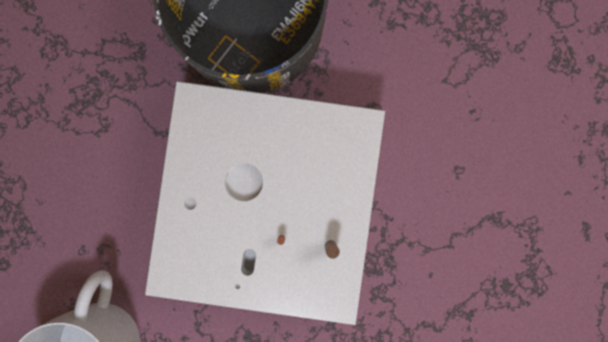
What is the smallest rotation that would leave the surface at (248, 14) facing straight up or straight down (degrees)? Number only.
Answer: 0
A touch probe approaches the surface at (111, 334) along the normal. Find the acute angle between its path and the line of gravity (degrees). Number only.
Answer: 89
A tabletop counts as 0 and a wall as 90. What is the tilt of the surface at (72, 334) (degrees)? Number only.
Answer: 0
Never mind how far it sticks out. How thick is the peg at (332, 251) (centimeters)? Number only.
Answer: 1.0
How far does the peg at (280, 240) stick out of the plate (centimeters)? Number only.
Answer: 1.5
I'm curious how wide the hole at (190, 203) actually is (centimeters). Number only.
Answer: 1.0
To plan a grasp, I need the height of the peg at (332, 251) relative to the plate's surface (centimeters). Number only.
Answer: 2.9
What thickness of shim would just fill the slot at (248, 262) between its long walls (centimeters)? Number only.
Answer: 1.1
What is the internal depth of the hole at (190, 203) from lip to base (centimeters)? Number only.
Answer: 0.5
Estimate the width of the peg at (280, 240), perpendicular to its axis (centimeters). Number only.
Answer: 0.6
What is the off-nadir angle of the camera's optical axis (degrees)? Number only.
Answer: 1
